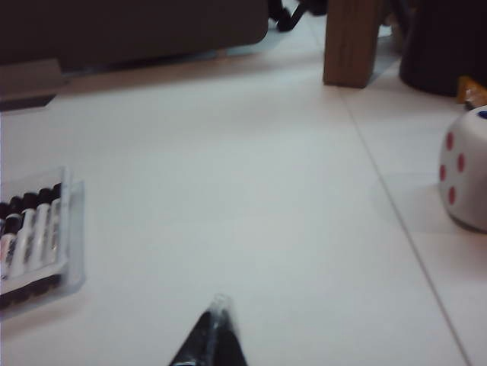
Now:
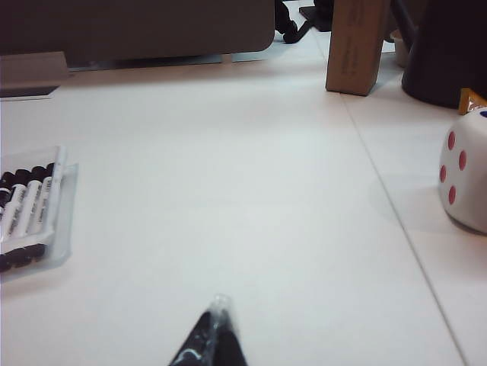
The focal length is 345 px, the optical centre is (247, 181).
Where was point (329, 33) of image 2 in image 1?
[323, 20]
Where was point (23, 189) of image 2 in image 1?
[33, 213]
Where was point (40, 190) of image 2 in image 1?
[50, 213]
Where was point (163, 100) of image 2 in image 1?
[160, 105]
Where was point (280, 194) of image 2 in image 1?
[283, 201]
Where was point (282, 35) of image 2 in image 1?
[276, 23]
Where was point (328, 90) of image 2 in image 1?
[325, 83]
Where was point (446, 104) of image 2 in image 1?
[444, 93]
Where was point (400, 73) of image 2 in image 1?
[398, 60]
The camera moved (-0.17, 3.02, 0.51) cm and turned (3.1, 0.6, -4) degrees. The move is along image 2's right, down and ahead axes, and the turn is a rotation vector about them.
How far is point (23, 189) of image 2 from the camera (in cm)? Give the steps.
In image 1: (33, 213)
Lens distortion: small
Corrected for the turn = (33, 213) rotated by (-3.1, -0.6, 4) degrees = (24, 217)
Parallax in y = 217 − 189 = 28 px
Pixels from centre = 217 − 181 = 36 px
Depth = (focal length × move down − pixels from centre × move ahead) ÷ parallax = (345 × 3.02 − 36 × 0.51) ÷ 28 = (1041.9 − 18.36) ÷ 28 = 1023.54 ÷ 28 = 36.6 cm
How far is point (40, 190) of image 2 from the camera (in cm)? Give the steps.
In image 1: (50, 213)
Lens distortion: small
Corrected for the turn = (50, 213) rotated by (-3.1, -0.6, 4) degrees = (42, 218)
Parallax in y = 218 − 190 = 28 px
Pixels from centre = 218 − 181 = 37 px
Depth = (focal length × move down − pixels from centre × move ahead) ÷ parallax = (345 × 3.02 − 37 × 0.51) ÷ 28 = (1041.9 − 18.87) ÷ 28 = 1023.03 ÷ 28 = 36.5 cm
